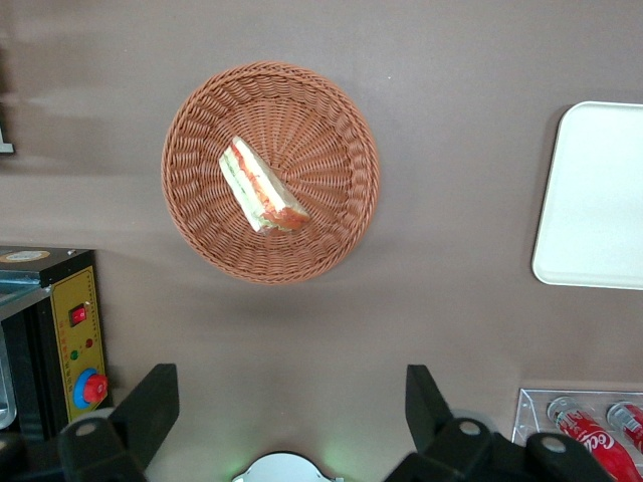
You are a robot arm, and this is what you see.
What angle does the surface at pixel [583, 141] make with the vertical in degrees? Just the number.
89
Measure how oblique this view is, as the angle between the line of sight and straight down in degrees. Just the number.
13
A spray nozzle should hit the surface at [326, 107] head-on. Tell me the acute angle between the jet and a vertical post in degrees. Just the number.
57
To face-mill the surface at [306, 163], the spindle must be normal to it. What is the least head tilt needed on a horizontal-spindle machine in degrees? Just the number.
88
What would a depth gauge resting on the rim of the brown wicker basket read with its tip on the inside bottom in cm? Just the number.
4.0
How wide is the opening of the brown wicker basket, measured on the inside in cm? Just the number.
27.5
